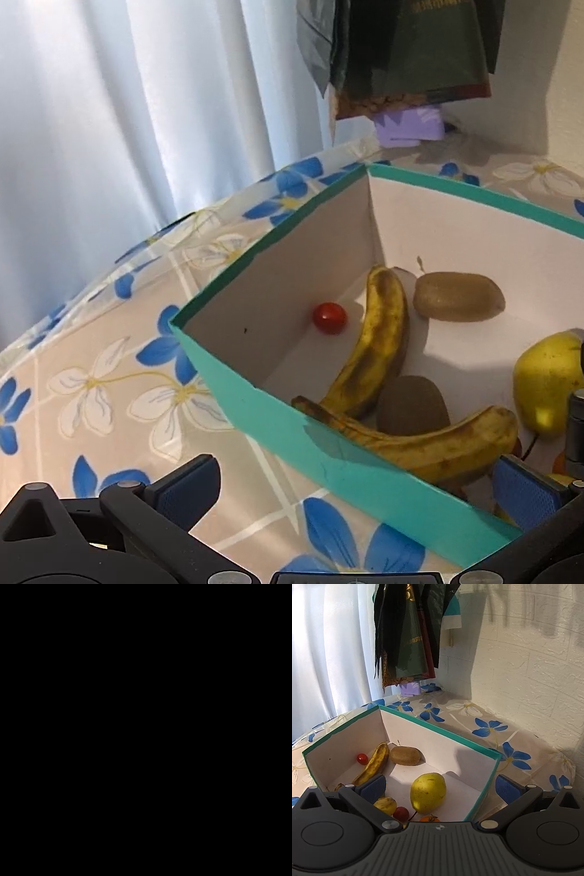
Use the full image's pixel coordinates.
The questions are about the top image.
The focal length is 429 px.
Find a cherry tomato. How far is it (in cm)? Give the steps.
Location: (328, 316)
Edge pixels: (316, 305), (342, 330)
Span in the image = √((342 − 316)² + (330 − 305)²) = 36 px
True span ≈ 2.9 cm
Distance = focal length × true span ÷ span in the image = 429 × 2.9 ÷ 36 = 34.6 cm
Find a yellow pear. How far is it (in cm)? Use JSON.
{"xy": [548, 382], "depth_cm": 24.6}
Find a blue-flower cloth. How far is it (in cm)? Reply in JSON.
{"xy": [86, 378], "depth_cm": 36.1}
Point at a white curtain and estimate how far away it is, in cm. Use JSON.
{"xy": [67, 121], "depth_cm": 34.9}
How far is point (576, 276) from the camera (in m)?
0.281
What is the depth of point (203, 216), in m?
0.480
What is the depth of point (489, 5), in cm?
27.2
